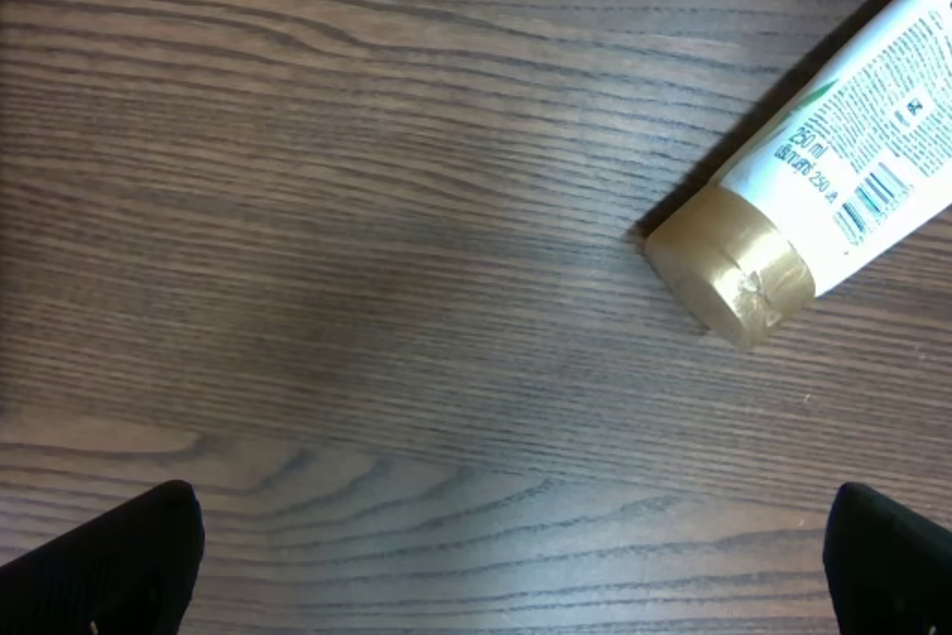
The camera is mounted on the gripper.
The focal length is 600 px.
Q: Compute the x-y correction (gripper frame, no approach) needed to point the gripper at the barcode at column 880, row 194. Measure in centimeters. Answer in JSON. Positive means right and down.
A: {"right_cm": 10.8, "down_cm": -2.5}
Q: If I wanted my jaws lined up with the cap at column 725, row 259, how far would I slide sideways in centimeters? Answer in JSON. Count right as positive.
A: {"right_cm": 6.4}
Q: Let me know the depth of the cap at column 725, row 259. Measure in centimeters. Answer in JSON.
A: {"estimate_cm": 17.2}
Q: What's the vertical misalignment between the gripper heading and the cap at column 725, row 259, seen in the wrist cam in centimeters? Answer in JSON. Count down as positive.
A: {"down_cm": -0.8}
Q: How far must the end effector move forward until its tips are level with the barcode at column 880, row 194 in centimeters? Answer in JSON.
A: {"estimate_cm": 9.6}
